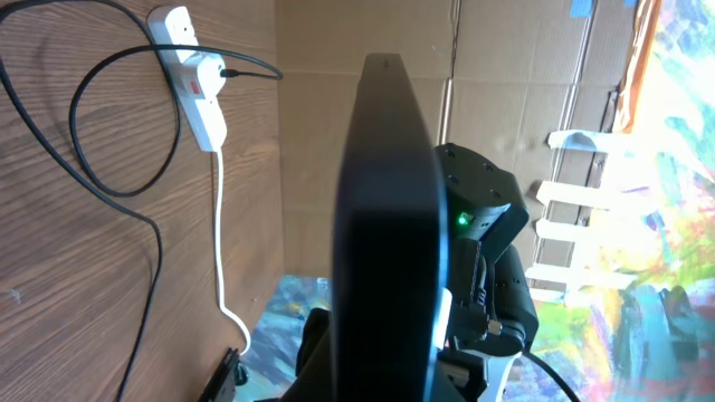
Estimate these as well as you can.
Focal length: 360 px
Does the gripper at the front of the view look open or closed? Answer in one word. Closed
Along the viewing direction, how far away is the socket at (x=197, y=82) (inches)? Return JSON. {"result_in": 18.0}
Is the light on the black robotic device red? No, the light on it is green.
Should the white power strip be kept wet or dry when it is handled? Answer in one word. Dry
